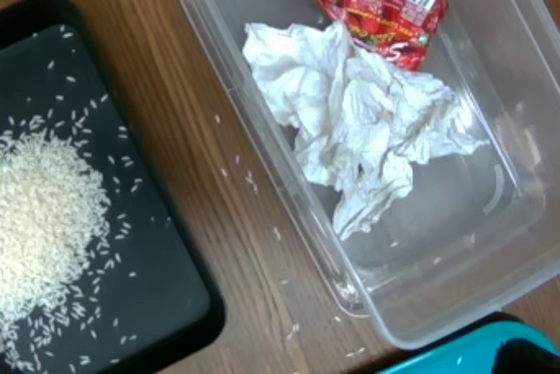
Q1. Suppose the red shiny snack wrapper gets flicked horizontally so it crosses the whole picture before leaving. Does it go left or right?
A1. Left.

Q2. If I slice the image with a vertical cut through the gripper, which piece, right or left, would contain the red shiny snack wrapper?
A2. Right.

